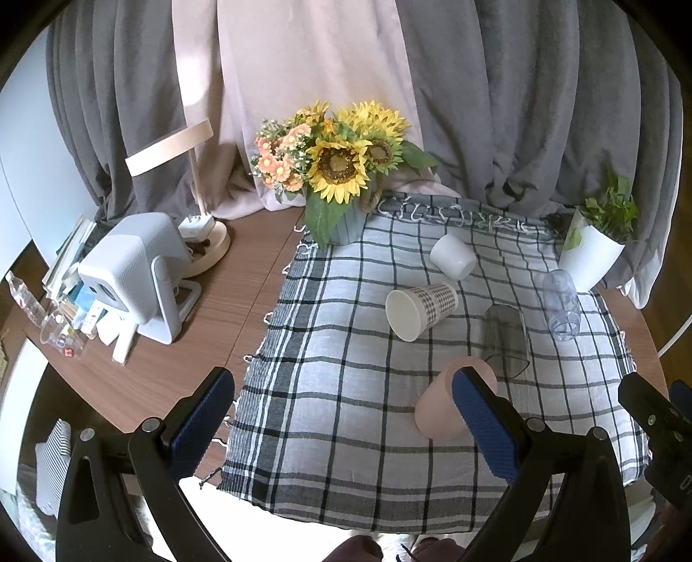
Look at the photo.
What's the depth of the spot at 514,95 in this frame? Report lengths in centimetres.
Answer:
Approx. 32.1 centimeters
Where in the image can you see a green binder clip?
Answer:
No green binder clip in view
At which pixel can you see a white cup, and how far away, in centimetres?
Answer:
452,255, 41.9 centimeters
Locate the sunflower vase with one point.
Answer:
342,173
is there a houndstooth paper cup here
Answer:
Yes
